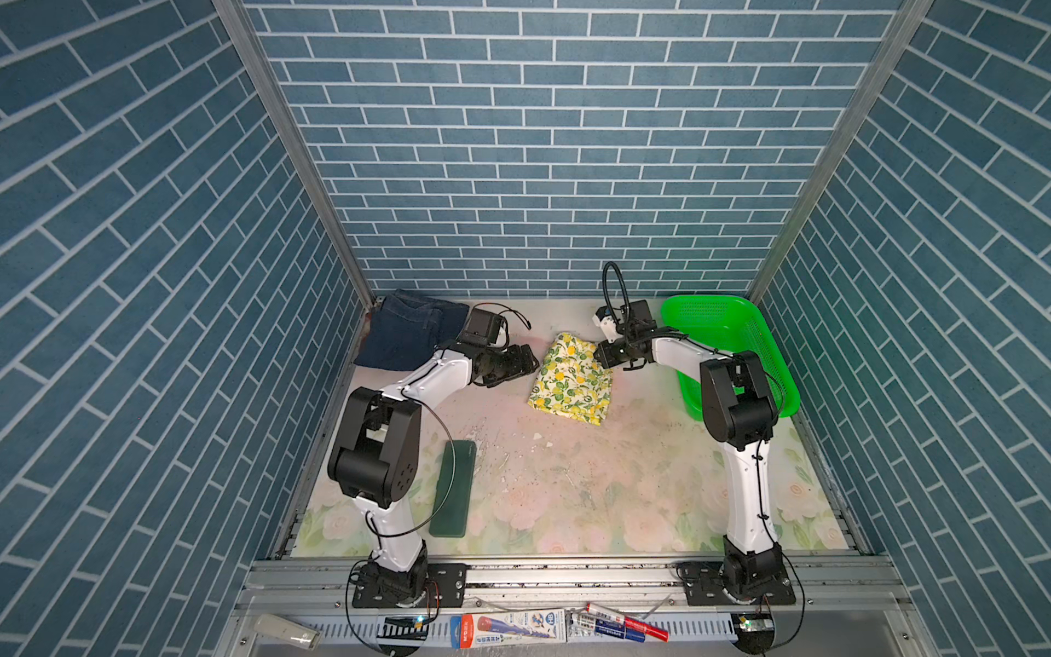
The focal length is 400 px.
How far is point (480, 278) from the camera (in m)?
1.231
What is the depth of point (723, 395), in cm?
60.9
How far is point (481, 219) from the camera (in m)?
1.069
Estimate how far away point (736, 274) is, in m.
1.216
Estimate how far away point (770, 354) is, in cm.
100.5
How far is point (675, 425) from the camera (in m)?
0.973
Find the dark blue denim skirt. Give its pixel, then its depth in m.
(403, 327), 1.087 m
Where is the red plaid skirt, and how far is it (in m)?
(369, 316), 1.123 m
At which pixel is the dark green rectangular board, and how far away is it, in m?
(450, 516), 0.811 m
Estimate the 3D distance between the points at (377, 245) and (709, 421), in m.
0.961
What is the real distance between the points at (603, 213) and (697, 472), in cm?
66.9
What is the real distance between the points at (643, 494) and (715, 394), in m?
0.365
